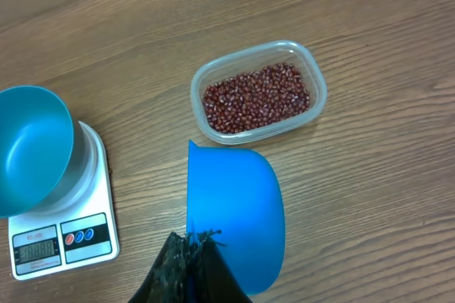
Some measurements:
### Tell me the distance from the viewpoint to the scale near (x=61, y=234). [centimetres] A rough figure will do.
I'd estimate 37 centimetres.

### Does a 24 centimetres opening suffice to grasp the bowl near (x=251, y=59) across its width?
yes

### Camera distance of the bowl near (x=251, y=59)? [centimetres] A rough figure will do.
36 centimetres.

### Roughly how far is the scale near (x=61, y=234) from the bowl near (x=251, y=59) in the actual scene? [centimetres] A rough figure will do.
Around 35 centimetres, point to point.

